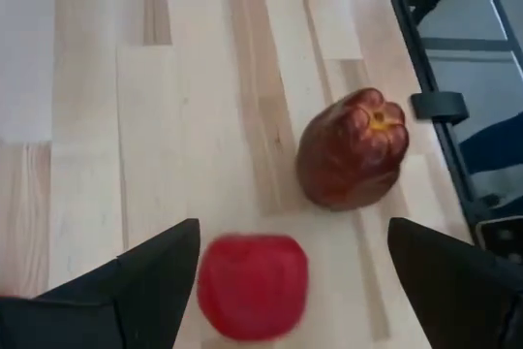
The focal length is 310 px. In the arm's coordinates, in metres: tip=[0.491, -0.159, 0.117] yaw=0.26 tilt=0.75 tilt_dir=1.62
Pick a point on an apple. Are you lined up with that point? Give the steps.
Apple: at (252, 287)
Where the gripper would land, going straight down: (266, 258)
Error right in the picture ≈ -0.007 m
Error up in the picture ≈ -0.016 m
Picture right, in the arm's axes = (cos(yaw), sin(yaw)) = (cos(0.26), sin(0.26)) = (0.966, 0.257)
Picture up, in the arm's axes = (-sin(yaw), cos(yaw)) = (-0.257, 0.966)
Move = error right × picture right + error up × picture up = -0.007 × (0.966, 0.257) + (-0.016) × (-0.257, 0.966) = (-0.003, -0.017) m
Goal = tip + move = (0.491, -0.159) + (-0.003, -0.017) = (0.488, -0.176) m
Length of the move = √((-0.003)² + (-0.017)²) = 0.017 m
Lined up (within 0.02 m)? 0.017 < 0.02, so yes
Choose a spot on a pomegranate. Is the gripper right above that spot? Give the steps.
Pomegranate: at (352, 149)
Where the gripper would land, going straight down: (266, 258)
Error right in the picture ≈ 0.049 m
Error up in the picture ≈ 0.061 m
Picture right, in the arm's axes = (cos(yaw), sin(yaw)) = (cos(0.26), sin(0.26)) = (0.966, 0.257)
Picture up, in the arm's axes = (-sin(yaw), cos(yaw)) = (-0.257, 0.966)
Move = error right × picture right + error up × picture up = 0.049 × (0.966, 0.257) + 0.061 × (-0.257, 0.966) = (0.032, 0.072) m
Goal = tip + move = (0.491, -0.159) + (0.032, 0.072) = (0.523, -0.087) m
Length of the move = √(0.032² + 0.072²) = 0.079 m
Lined up (within 0.02 m)? 0.079 ≥ 0.02, so no
